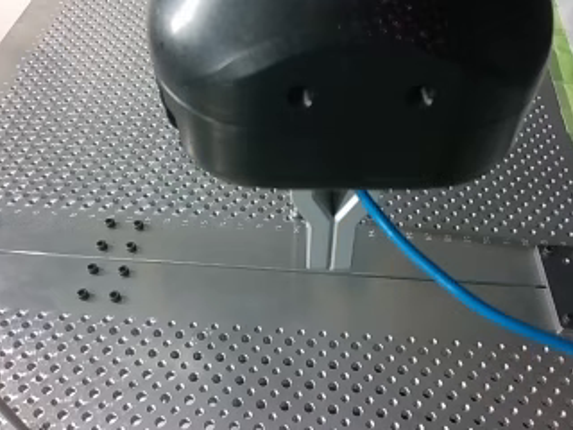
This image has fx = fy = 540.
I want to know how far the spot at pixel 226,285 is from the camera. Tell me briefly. Its depth is about 53 cm.
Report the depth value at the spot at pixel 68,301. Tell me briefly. 51 cm from the camera.
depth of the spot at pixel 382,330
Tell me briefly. Roughly 50 cm.
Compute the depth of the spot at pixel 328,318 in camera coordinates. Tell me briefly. About 51 cm from the camera.
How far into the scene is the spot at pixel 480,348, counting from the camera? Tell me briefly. Depth: 49 cm.
